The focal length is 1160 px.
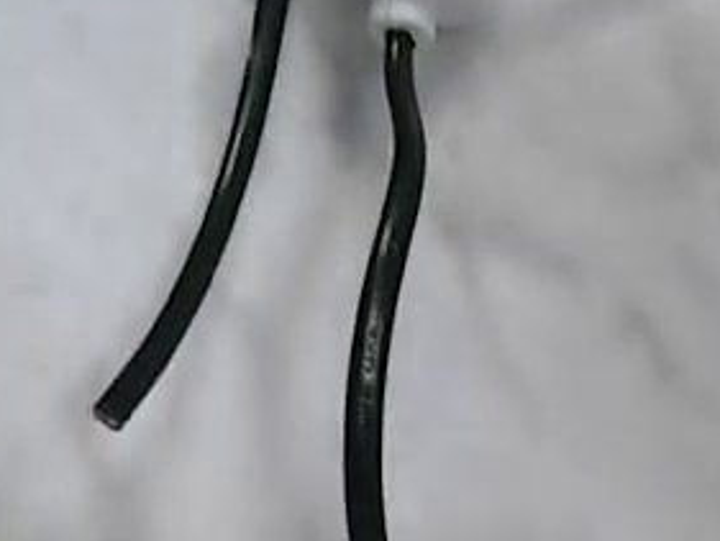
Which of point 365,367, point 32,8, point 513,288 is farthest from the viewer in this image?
point 32,8

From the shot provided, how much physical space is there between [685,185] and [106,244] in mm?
87

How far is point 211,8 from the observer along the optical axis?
0.19 metres

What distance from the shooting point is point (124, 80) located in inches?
7.37

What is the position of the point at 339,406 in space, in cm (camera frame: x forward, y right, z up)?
(17.1, -0.3, -2.0)

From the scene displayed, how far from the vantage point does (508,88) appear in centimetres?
17.3

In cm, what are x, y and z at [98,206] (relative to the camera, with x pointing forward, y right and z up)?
(18.4, -4.1, 1.0)

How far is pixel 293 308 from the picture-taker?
0.17 m

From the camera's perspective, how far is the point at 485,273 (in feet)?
0.56

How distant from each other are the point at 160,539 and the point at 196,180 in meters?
0.06

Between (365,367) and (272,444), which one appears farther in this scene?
(272,444)

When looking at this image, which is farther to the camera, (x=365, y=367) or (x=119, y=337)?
(x=119, y=337)

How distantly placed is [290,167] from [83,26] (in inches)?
1.68

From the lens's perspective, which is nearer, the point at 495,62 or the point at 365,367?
the point at 365,367

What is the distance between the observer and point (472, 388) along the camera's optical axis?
16.7 cm

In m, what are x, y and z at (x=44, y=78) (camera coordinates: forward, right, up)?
(0.190, -0.051, 0.031)

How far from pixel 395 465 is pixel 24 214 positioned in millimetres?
72

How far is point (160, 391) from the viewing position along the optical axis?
0.18 meters

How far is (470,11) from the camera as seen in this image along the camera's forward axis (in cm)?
17.0

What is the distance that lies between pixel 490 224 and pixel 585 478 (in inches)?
1.53

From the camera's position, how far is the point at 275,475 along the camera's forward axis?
171 millimetres

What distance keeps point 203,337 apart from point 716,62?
0.275ft

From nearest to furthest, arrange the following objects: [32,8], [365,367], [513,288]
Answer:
[365,367] < [513,288] < [32,8]
